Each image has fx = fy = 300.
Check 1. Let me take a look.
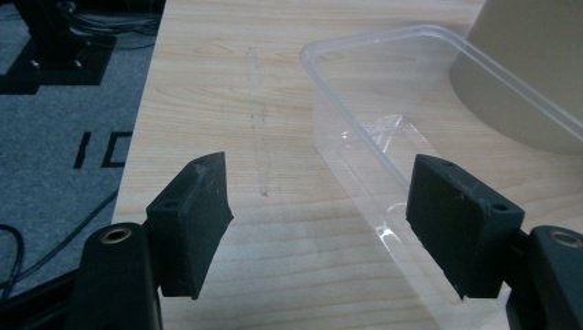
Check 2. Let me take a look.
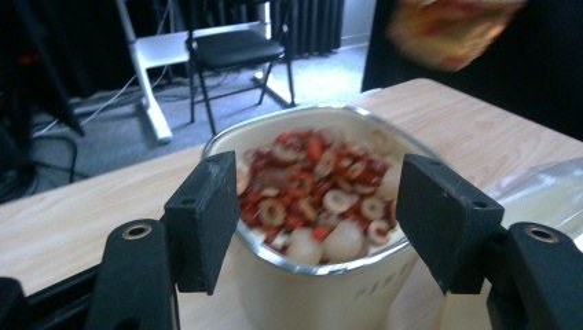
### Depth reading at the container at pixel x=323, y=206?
175 millimetres.

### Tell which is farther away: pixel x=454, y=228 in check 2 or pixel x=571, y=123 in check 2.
Pixel x=571, y=123 in check 2.

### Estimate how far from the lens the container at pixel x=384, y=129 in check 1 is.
225 millimetres.

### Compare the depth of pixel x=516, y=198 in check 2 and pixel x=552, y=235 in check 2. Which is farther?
Pixel x=516, y=198 in check 2.

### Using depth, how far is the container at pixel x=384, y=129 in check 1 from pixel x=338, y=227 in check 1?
92 millimetres.

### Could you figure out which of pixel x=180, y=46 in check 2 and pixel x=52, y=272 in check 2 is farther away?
Pixel x=180, y=46 in check 2.

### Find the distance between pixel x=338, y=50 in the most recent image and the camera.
2539 millimetres.

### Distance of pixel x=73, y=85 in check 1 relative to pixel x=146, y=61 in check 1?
275 millimetres.

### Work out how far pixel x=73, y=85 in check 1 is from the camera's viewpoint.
1076 millimetres.

